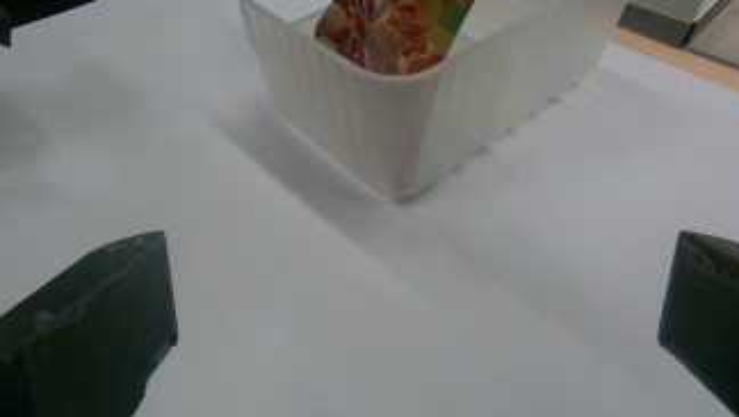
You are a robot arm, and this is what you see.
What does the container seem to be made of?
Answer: It seems to be made of translucent plastic.
What's the z-distance of the bin @ (404, 105) from the camera, in cm? Return JSON.
Answer: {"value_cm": 22.2}
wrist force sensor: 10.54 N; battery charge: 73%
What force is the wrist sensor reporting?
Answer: 10.54 N
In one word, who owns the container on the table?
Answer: Unknown
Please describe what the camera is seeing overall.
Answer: A pale, translucent container with ribbed sides sits on a white surface, with a colourful packet partly visible inside it. Two dark gripper fingers reach in from the left and right edges. Part of a wooden-coloured edge and some grey shapes show at the top right.
What's the range from the camera to the packet @ (393, 3), in cm? Return JSON.
Answer: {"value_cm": 25.7}
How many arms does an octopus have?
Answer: Eight arms
